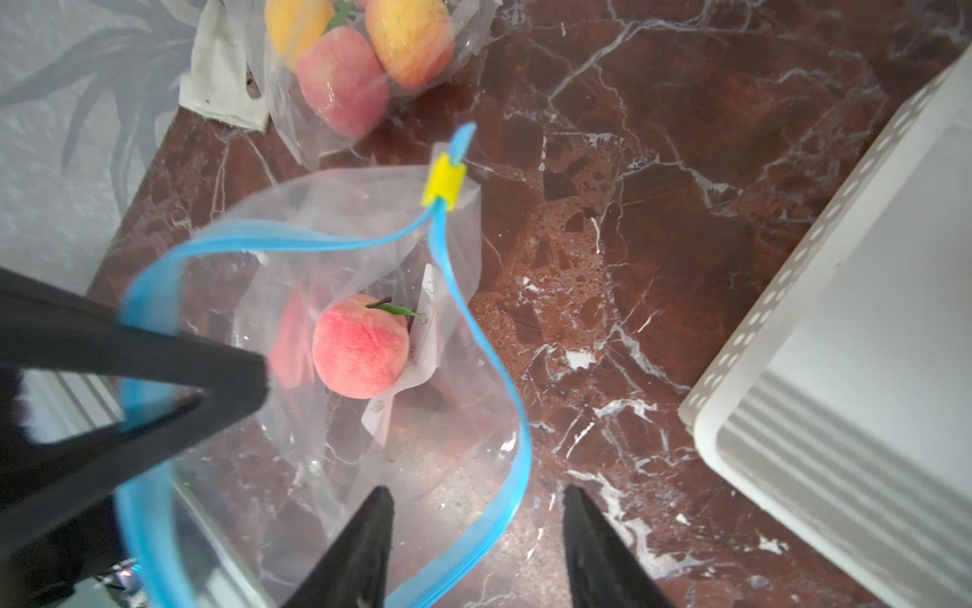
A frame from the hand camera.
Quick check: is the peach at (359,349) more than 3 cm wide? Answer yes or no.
yes

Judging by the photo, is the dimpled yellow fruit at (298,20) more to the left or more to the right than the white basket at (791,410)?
left

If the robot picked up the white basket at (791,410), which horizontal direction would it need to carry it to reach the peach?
left

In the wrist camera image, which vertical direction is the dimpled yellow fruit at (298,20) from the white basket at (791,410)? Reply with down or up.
up

